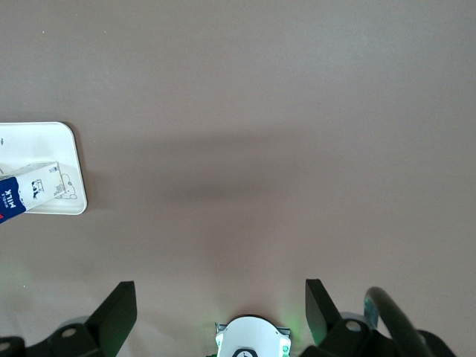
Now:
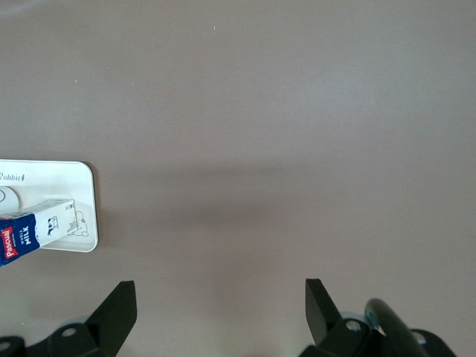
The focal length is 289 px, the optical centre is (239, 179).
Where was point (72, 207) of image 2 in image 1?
[56, 169]
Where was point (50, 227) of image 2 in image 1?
[34, 190]
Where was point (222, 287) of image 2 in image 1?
[215, 243]
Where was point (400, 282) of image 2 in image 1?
[392, 231]
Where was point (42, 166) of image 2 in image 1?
[20, 129]
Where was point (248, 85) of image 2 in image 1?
[231, 27]
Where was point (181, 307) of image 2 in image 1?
[176, 264]
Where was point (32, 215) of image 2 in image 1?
[13, 178]
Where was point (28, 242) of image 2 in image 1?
[13, 206]
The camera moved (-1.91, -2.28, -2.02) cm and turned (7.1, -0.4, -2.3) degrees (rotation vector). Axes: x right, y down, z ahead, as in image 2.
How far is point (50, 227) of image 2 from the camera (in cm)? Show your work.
Same point in image 1: (34, 190)
Lens distortion: small
Without the rotation = (34, 190) rotated by (-7.1, 0.4, 2.3) degrees = (34, 218)
Shift in x = 34 − 50 = -16 px
Pixels from centre = 34 − 239 = -205 px
Depth = (focal length × move right − pixels from centre × move ahead) / shift = (289 × (-1.91) − (-205) × (-2.02)) / (-16) = (-551.99 − 414.1) / (-16) = -966.09 / (-16) = 60.4 cm
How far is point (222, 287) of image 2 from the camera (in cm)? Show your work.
Same point in image 1: (215, 243)
Lens distortion: small
Without the rotation = (215, 243) rotated by (-7.1, 0.4, 2.3) degrees = (213, 281)
Shift in x = 213 − 222 = -9 px, too small to triangulate
Depth ≈ 65.4 cm
